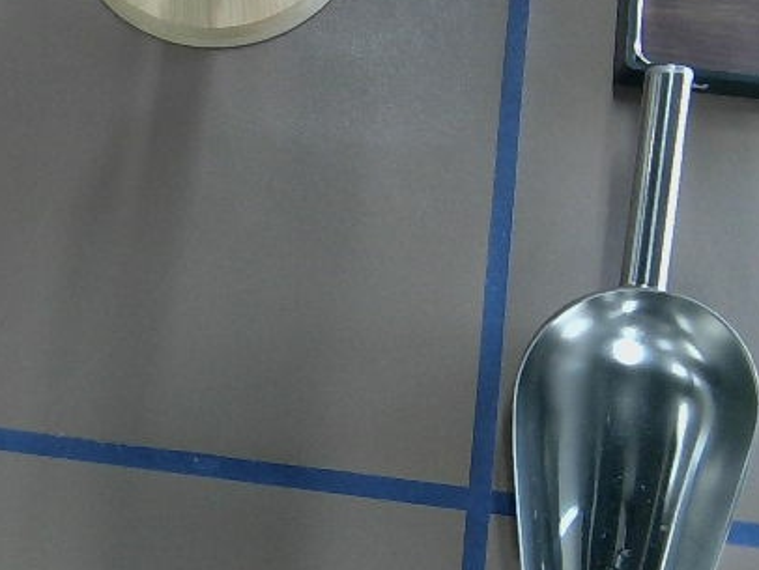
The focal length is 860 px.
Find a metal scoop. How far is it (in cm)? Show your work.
Position in the image: (638, 397)
Endpoints: (528, 352), (746, 352)
Size in pixels = 746 − 528 = 218 px
True size ≈ 8.5 cm
Depth = focal length × true size ÷ size in pixels = 860 × 8.5 ÷ 218 = 33.5 cm
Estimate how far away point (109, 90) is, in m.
0.428
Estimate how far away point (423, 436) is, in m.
0.387
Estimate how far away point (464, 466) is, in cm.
38.4
